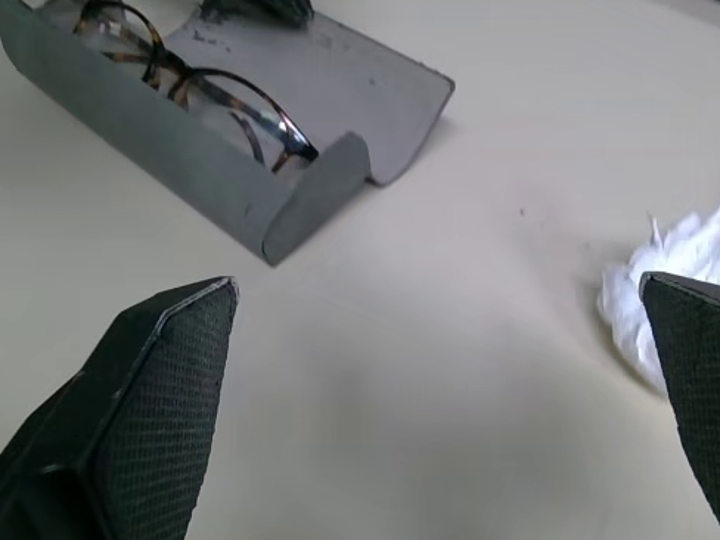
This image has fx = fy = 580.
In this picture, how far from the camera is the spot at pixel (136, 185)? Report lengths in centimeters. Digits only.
22.5
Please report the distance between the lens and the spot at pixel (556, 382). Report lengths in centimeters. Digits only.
18.8
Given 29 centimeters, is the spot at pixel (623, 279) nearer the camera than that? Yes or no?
Yes
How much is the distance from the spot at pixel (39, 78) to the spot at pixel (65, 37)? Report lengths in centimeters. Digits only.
3.5
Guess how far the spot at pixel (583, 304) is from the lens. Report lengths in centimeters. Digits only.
21.6
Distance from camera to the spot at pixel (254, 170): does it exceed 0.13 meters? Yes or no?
Yes
